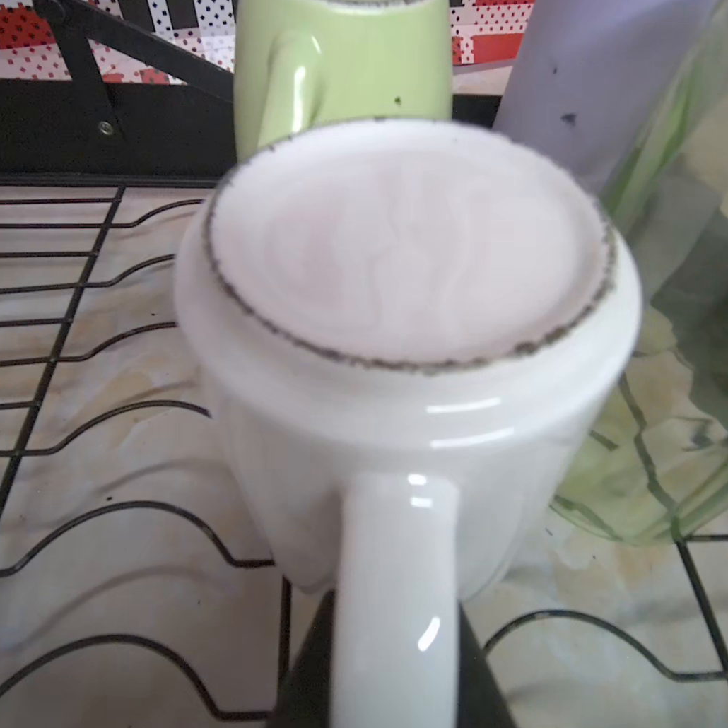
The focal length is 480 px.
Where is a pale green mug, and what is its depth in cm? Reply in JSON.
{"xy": [345, 49], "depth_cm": 12.5}
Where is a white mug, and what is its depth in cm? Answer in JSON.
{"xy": [404, 367], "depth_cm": 6.0}
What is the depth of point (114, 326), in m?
0.195
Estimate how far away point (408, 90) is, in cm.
13.4
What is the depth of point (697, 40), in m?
0.088
